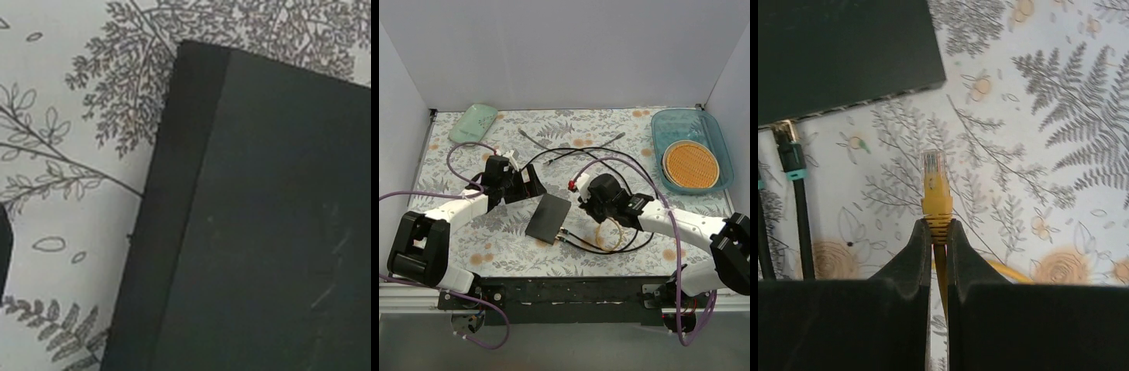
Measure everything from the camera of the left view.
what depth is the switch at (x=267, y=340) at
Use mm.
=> I'd say 211mm.
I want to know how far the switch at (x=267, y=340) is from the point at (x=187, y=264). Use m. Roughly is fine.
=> It comes to 0.04m.
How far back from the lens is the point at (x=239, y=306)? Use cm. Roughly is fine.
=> It's about 20cm away.
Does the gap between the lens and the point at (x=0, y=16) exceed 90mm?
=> yes
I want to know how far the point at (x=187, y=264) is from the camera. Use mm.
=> It's roughly 190mm from the lens.
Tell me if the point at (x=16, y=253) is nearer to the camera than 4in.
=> no
